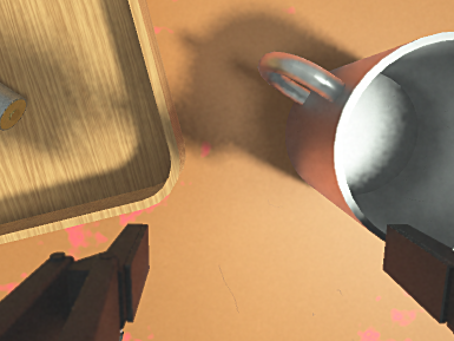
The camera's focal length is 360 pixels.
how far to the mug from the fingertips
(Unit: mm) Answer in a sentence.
Measured at the fingertips, my distance to the mug is 153 millimeters.

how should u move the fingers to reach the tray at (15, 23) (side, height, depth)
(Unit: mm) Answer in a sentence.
The arm brings its fingertips to the tray by translating the gripper 151 millimeters left, 109 millimeters up and 117 millimeters forward.

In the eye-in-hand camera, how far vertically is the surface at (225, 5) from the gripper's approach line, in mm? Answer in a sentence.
In the eye-in-hand camera, the up/down gap between the gripper's aim and the surface at (225, 5) is 119 millimeters up.

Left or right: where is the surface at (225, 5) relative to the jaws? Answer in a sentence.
From the hand's current position, the surface at (225, 5) is to the left.

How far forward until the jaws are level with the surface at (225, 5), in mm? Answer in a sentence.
Only counting the approach direction, the surface at (225, 5) is forward of the fingertip plane by 115 millimeters.

